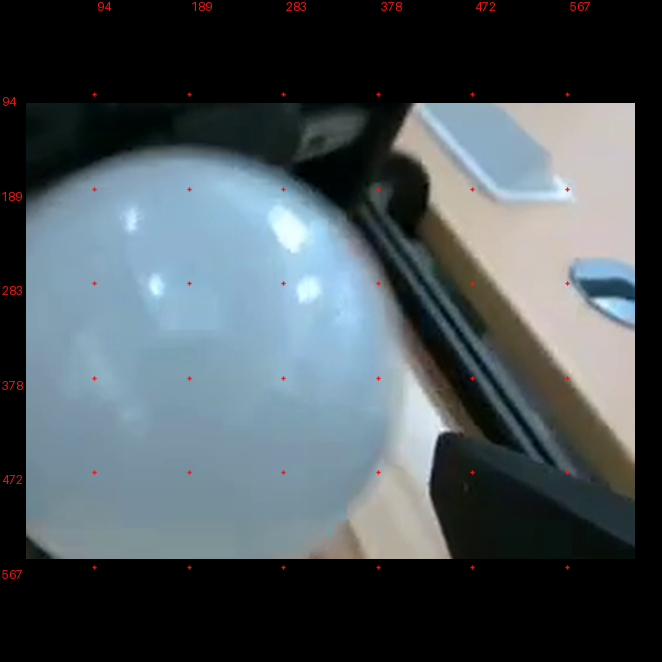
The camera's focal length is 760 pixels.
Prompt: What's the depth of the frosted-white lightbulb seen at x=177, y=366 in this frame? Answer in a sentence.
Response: The frosted-white lightbulb seen at x=177, y=366 sits 0.092 m from the camera.

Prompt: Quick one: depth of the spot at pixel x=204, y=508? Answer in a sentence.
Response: Seen from the camera, the spot at pixel x=204, y=508 lies at a depth of 0.097 m.

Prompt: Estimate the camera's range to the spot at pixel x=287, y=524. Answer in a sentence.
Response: The scene depth at the spot at pixel x=287, y=524 is 0.104 m.

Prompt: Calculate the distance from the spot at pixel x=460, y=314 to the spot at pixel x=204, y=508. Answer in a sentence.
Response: The spot at pixel x=460, y=314 and the spot at pixel x=204, y=508 are 0.426 m apart.

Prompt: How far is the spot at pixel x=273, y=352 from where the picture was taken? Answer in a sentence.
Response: The range from the camera to the spot at pixel x=273, y=352 is 0.096 m.

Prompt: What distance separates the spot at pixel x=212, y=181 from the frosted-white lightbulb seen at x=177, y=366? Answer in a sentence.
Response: The vector from the spot at pixel x=212, y=181 to the frosted-white lightbulb seen at x=177, y=366 has a length of 0.026 m.

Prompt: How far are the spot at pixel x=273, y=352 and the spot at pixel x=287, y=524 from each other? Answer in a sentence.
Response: Measured point to point, the spot at pixel x=273, y=352 and the spot at pixel x=287, y=524 are 0.025 m apart.

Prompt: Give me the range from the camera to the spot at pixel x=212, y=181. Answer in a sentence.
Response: Seen from the camera, the spot at pixel x=212, y=181 lies at a depth of 0.102 m.

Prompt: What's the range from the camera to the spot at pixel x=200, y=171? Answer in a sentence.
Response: The distance from the camera to the spot at pixel x=200, y=171 is 0.102 m.

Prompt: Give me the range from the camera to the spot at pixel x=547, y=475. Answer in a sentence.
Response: The distance from the camera to the spot at pixel x=547, y=475 is 0.099 m.

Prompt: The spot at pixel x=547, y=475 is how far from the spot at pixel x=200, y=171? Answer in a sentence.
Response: The actual distance between the spot at pixel x=200, y=171 and the spot at pixel x=547, y=475 is close to 0.058 m.

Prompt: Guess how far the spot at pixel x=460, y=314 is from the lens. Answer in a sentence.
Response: Along the camera's viewing axis, the spot at pixel x=460, y=314 is 0.511 m out.

